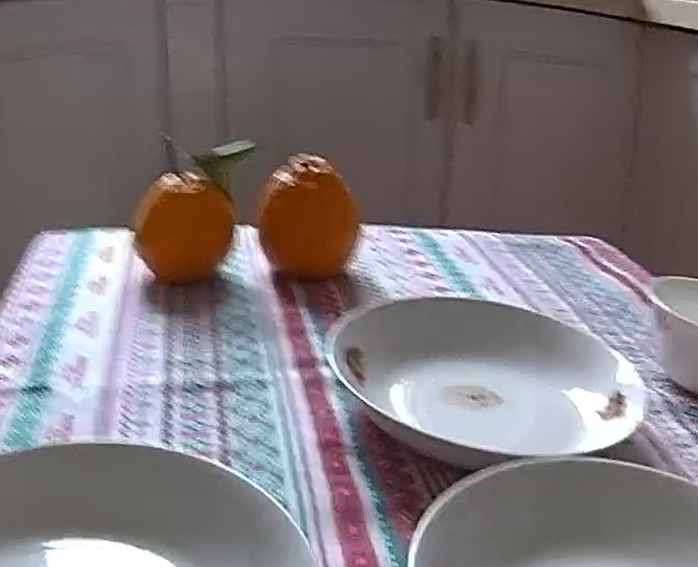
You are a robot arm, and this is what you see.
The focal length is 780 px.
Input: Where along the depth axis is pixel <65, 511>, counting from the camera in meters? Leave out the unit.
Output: 0.303
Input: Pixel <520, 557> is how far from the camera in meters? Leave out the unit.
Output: 0.311
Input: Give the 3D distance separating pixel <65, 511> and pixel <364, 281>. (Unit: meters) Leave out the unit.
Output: 0.351
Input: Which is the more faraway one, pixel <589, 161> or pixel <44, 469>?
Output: pixel <589, 161>
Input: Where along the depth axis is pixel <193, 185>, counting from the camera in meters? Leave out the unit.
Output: 0.572
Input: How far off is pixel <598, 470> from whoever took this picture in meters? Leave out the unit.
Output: 0.338
